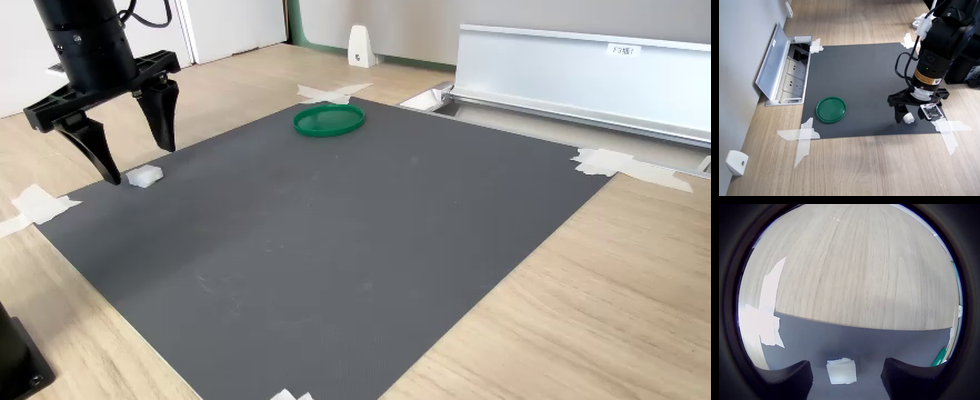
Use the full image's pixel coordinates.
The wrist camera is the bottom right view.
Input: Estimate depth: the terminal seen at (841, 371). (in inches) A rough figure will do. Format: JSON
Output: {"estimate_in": 3}
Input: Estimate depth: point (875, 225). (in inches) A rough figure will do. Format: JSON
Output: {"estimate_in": 4}
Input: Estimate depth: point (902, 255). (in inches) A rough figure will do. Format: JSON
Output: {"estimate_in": 4}
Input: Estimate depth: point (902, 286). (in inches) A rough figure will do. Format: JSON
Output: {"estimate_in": 4}
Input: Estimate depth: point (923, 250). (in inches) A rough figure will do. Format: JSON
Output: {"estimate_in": 5}
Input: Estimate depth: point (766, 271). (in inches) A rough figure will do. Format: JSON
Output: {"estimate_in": 3}
